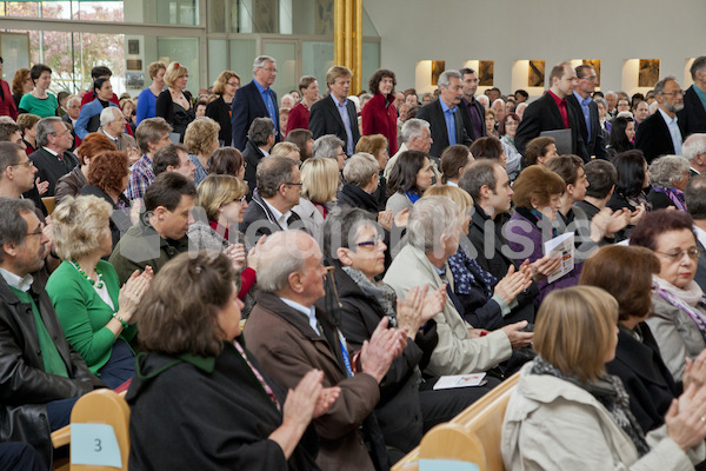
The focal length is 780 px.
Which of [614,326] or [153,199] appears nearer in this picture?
[614,326]

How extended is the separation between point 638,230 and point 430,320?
105 cm

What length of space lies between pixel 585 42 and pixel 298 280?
17432 millimetres

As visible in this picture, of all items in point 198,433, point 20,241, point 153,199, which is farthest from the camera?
point 153,199

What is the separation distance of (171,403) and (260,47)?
61.0 ft

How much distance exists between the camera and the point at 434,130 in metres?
8.48

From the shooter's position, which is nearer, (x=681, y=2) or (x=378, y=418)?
(x=378, y=418)

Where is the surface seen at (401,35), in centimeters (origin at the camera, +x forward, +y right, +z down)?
(2188, 136, -556)

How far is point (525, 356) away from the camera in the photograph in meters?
4.00

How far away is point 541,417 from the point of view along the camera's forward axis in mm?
2262

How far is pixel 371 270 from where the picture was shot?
11.2 feet

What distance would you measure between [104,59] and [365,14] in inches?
302

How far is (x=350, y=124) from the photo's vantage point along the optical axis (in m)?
8.99

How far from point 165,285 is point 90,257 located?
1.45 metres

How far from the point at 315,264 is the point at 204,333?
2.37 feet

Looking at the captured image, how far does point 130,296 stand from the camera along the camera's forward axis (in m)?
3.56

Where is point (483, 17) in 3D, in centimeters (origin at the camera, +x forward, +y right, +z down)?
(2030, 336, -564)

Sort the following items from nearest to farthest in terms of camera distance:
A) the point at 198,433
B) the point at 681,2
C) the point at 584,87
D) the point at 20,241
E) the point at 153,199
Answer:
1. the point at 198,433
2. the point at 20,241
3. the point at 153,199
4. the point at 584,87
5. the point at 681,2

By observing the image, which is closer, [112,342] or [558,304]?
[558,304]

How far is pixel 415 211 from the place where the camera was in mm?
3822

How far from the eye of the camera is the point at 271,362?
271 centimetres

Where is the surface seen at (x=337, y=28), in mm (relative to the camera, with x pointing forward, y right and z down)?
(15328, -310, -4032)

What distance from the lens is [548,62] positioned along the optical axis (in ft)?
63.4
